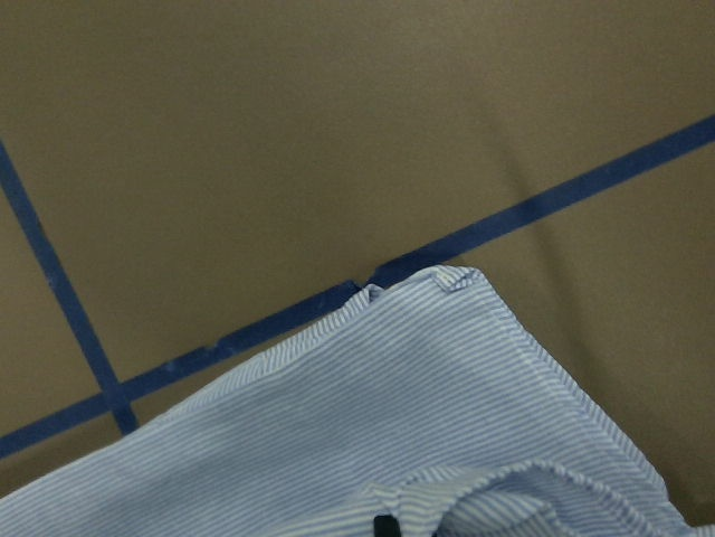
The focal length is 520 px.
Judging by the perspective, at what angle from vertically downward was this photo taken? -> approximately 7°
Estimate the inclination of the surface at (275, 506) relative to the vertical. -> approximately 87°
